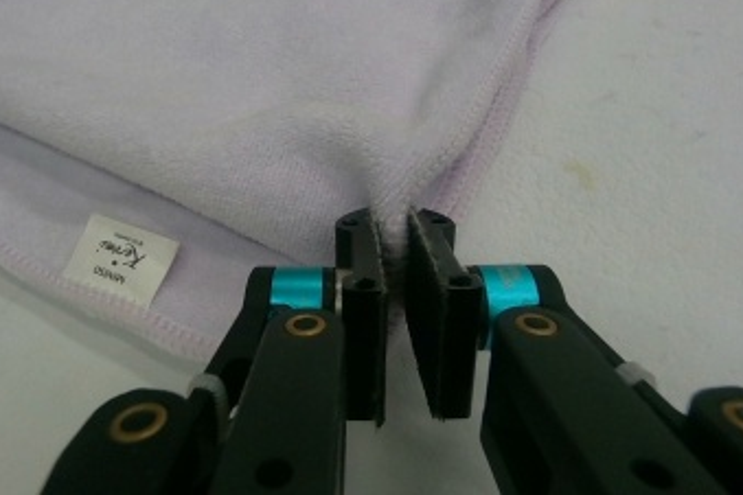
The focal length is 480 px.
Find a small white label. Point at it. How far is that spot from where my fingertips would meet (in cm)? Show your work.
Where the fingertips would meet: at (378, 268), depth: about 11.2 cm
Small white label: at (119, 257), depth: about 13.2 cm
Ahead = object depth - fingertip depth = 13.2 - 11.2 = 2.0 cm
Right of the fingertips: about -7.1 cm
Down from the fingertips: about -0.2 cm
Straight-line distance = sqrt(ahead^2 + right^2 + down^2) = sqrt(2.0^2 + (-7.1)^2 + (-0.2)^2) = 7.4 cm
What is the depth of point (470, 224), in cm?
12.3
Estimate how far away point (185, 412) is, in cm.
5.8
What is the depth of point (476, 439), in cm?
9.8
